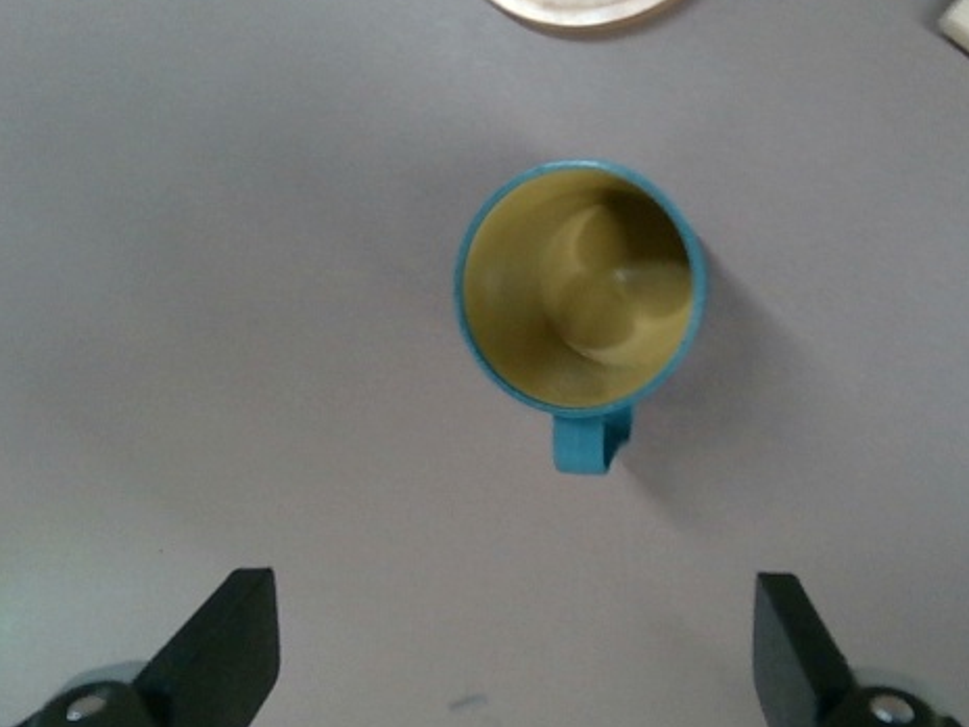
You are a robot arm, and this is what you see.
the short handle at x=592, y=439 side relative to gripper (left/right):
Right
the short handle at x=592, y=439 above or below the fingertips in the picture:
Above
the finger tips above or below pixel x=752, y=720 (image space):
Above
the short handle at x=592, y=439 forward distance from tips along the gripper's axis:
11.1 cm
